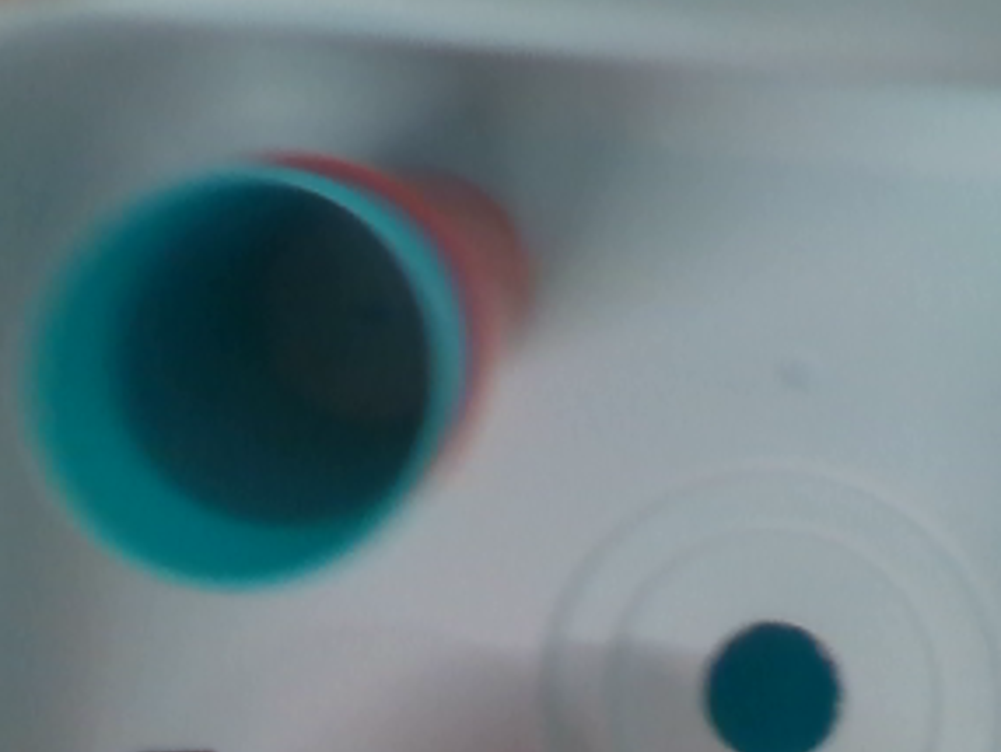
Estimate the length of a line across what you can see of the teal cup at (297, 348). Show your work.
Real size: about 4.2 cm
Endpoints: (47, 473), (454, 270)
Size in pixels = sqrt((454 - 47)^2 + (473 - 270)^2) = 455 px
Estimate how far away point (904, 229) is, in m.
0.27
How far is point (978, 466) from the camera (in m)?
0.27
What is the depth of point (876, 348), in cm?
27.2
